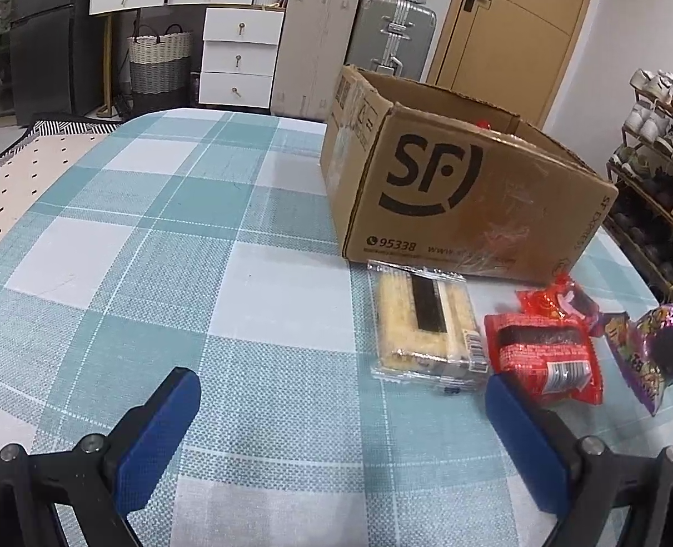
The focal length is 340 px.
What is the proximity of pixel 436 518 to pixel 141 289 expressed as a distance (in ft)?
0.67

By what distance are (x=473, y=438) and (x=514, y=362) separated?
0.155ft

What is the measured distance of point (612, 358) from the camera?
23.1 cm

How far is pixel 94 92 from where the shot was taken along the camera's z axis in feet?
4.58

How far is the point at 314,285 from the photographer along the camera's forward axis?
0.724 ft

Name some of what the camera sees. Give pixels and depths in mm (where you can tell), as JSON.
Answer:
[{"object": "purple snack bag", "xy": [636, 362]}, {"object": "red snack pack", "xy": [547, 351], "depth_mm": 166}, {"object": "door", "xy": [519, 6], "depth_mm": 1486}, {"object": "open cardboard SF box", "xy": [464, 190], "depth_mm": 200}, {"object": "checked tablecloth", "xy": [186, 257], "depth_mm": 214}]

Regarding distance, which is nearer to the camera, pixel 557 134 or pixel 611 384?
pixel 611 384

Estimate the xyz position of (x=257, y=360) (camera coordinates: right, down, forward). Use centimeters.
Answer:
(-4.1, 4.5, 17.0)

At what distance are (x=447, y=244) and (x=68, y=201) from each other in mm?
316

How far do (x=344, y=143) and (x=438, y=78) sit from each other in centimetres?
213.8

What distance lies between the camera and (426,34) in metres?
1.29

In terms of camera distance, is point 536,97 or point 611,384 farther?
point 536,97

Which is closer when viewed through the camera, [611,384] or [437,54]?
[611,384]

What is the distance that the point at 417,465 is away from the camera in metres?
0.14

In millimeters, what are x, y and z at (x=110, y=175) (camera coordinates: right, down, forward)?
(-218, -94, 267)

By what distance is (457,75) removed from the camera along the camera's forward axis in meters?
1.88

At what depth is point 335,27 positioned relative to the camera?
50.54 inches

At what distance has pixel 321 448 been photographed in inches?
5.62
